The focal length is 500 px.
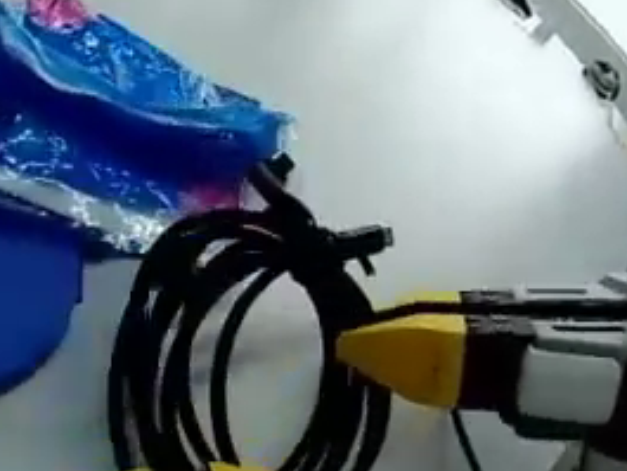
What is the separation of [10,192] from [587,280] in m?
0.465

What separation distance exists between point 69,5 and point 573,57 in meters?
1.705

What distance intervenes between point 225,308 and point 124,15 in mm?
195

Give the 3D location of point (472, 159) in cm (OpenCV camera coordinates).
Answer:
(13.5, -6.2, 40.1)

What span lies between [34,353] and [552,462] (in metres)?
0.286

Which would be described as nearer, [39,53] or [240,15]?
[39,53]

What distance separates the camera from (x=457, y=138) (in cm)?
40.9

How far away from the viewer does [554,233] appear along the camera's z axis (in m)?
0.429

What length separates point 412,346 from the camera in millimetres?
152

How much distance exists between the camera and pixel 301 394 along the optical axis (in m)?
0.190

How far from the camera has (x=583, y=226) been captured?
0.496 metres

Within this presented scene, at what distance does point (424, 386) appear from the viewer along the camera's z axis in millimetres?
150

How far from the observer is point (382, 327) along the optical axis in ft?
0.521

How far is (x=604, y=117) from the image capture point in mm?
1113

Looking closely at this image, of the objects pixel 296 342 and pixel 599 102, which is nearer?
pixel 296 342

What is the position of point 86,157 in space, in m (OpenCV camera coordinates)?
(-0.080, -0.029, 0.163)

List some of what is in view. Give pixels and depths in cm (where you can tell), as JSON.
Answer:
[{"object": "crinkled blue packet", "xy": [100, 126], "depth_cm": 16.3}, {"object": "coiled black cable", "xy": [218, 358]}]

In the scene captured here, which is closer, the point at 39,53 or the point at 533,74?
the point at 39,53
